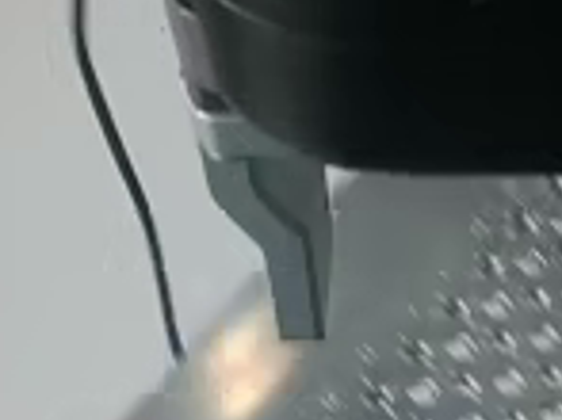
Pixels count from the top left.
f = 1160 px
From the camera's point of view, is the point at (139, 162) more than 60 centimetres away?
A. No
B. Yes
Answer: A
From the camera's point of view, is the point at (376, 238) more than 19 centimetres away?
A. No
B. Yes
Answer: B
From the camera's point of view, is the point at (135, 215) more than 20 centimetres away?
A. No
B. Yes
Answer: B
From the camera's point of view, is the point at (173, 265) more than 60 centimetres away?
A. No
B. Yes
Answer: A
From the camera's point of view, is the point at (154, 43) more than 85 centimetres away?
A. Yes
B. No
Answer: B
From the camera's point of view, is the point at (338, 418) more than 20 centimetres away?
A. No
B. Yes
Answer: B
